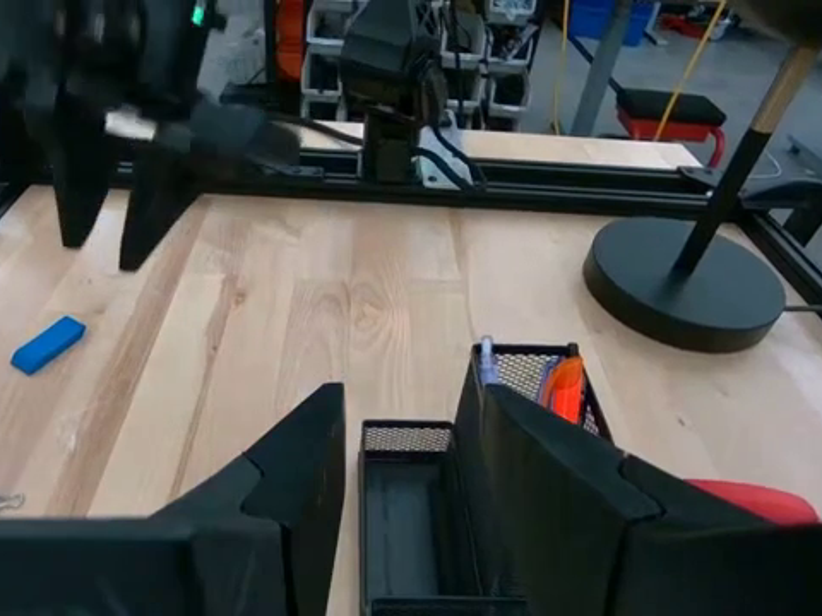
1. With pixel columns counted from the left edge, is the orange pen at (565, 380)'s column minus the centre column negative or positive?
positive
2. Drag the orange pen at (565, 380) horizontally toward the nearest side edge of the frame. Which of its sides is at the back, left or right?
left
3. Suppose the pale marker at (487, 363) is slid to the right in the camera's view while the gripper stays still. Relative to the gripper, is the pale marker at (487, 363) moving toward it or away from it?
away from it
